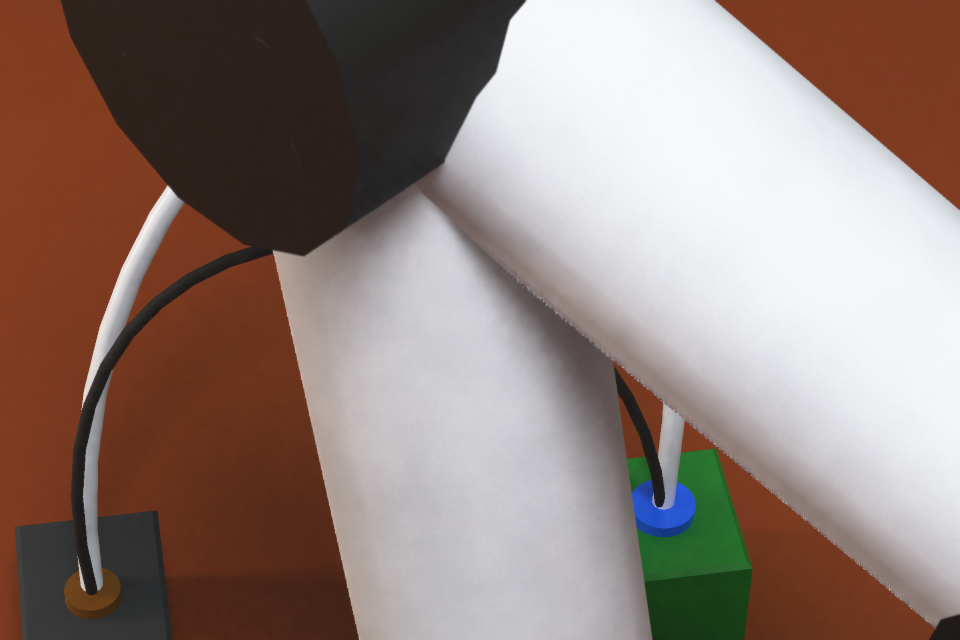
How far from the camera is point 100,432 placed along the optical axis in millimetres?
1050

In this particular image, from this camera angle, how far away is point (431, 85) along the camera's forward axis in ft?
2.155

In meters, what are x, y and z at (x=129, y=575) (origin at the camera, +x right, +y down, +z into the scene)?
(-0.130, 0.095, 1.077)

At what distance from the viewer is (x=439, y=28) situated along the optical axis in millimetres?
653

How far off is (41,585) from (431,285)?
1.320 feet

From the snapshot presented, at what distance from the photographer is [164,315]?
1.232 meters

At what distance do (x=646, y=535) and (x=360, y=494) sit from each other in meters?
0.329

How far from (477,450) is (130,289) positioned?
311 mm

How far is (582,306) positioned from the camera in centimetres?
69.9

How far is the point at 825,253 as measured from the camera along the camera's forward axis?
2.235 ft

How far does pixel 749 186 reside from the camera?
2.226 feet

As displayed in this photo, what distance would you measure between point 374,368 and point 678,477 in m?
0.384

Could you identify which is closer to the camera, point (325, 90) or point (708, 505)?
point (325, 90)

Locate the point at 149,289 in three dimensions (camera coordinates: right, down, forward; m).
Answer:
(-0.141, -0.013, 1.243)

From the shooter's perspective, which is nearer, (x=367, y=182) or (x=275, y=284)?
(x=367, y=182)

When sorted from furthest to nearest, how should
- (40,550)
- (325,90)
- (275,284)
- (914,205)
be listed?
(275,284) > (40,550) > (914,205) > (325,90)

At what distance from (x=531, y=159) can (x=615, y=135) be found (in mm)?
20

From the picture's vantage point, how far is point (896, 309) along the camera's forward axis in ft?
2.244

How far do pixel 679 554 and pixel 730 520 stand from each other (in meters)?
0.026

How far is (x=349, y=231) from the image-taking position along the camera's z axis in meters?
0.710

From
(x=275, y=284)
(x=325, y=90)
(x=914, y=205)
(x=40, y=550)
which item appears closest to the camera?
(x=325, y=90)

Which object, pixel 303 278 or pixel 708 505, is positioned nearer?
pixel 303 278

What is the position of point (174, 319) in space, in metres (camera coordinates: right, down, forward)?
(-0.129, 0.000, 1.231)
